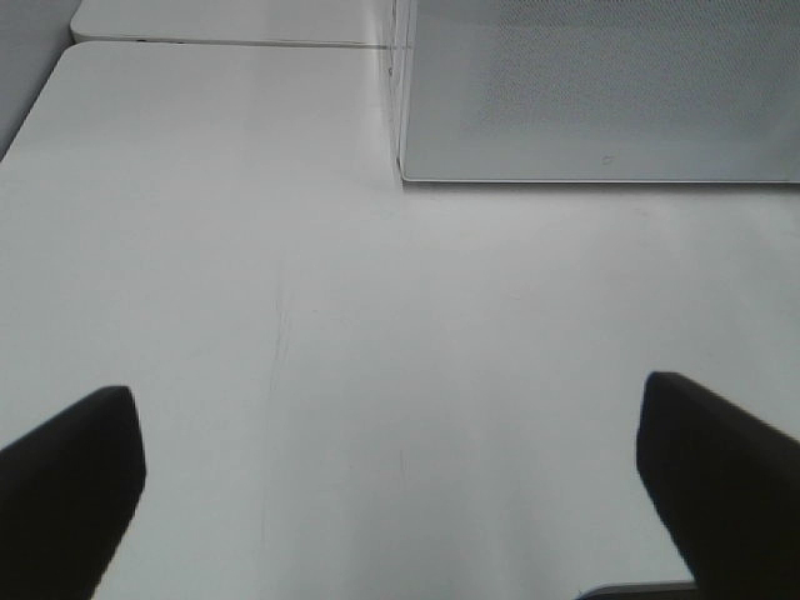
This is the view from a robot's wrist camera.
Getting the TCP in line with the microwave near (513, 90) takes 97 mm right and 33 mm up.
Moving straight along its axis, the tool tip reaches the level of the microwave after 405 mm.
